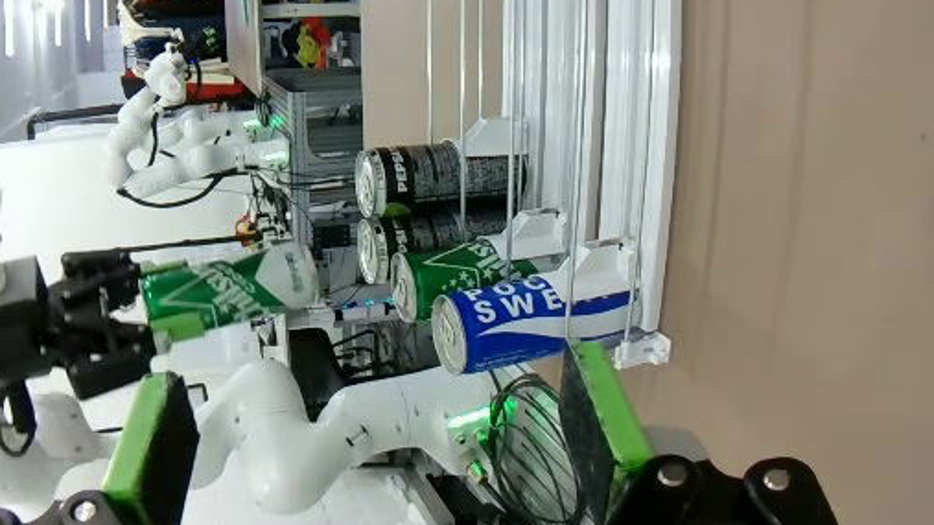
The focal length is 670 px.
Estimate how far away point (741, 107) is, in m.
0.339
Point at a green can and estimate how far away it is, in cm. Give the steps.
Pixel: (422, 277)
Opposite edges: (393, 289), (552, 263)
Span in the image = √((552 - 393)² + (289 - 263)²) = 161 px
Physical span ≈ 12.1 cm
Depth = focal length × physical span / span in the image = 670 × 12.1 / 161 = 50.4 cm
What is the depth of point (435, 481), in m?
1.222
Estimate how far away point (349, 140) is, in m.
3.009
